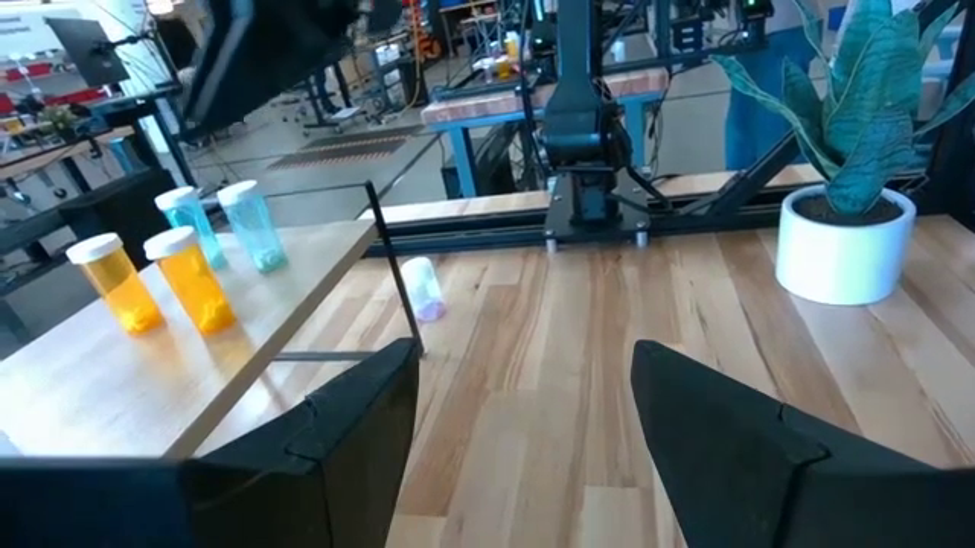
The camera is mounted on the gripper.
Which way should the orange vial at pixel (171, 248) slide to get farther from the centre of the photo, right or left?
Left.
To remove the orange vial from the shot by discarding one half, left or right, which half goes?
Left.
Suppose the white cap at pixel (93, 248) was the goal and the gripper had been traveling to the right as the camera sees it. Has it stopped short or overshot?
Overshot.
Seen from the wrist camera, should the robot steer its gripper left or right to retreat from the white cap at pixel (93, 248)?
Right.
